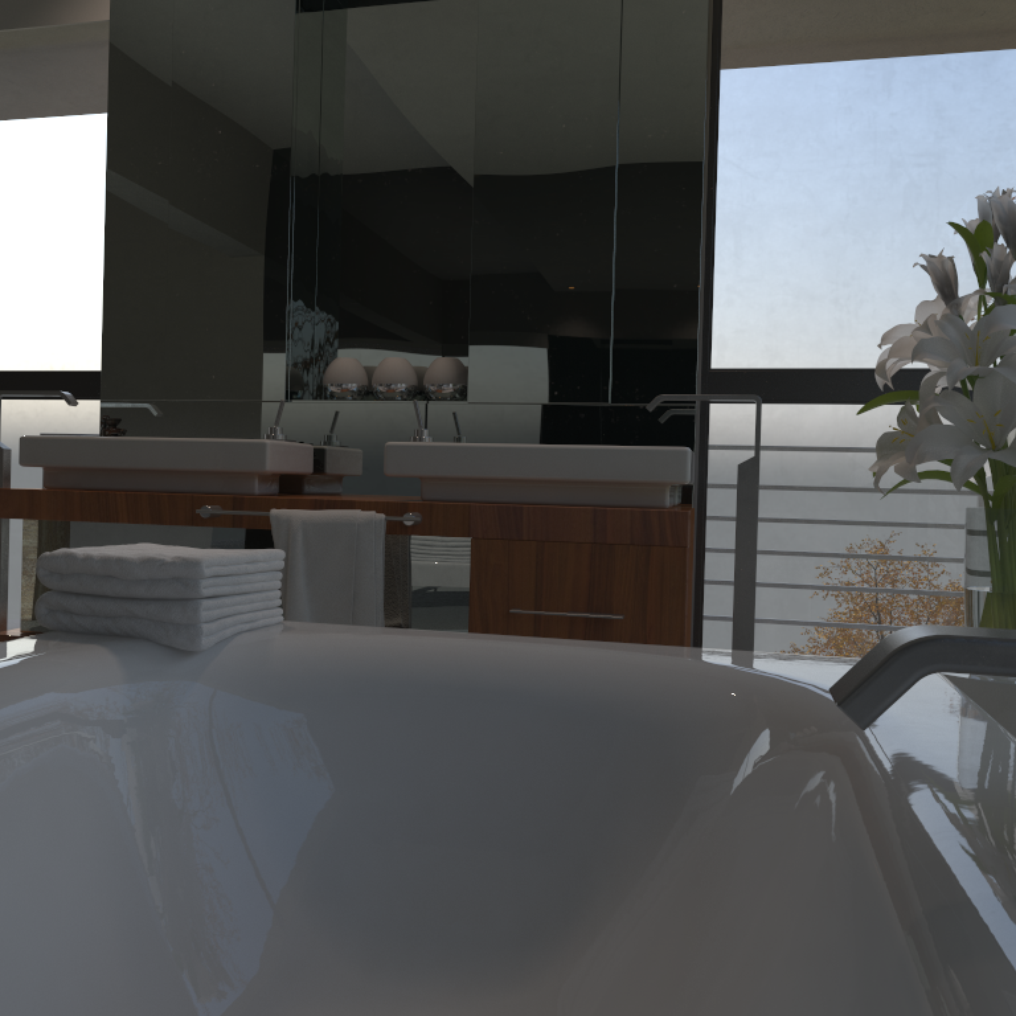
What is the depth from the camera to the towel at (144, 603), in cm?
195.3
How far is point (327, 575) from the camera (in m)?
2.814
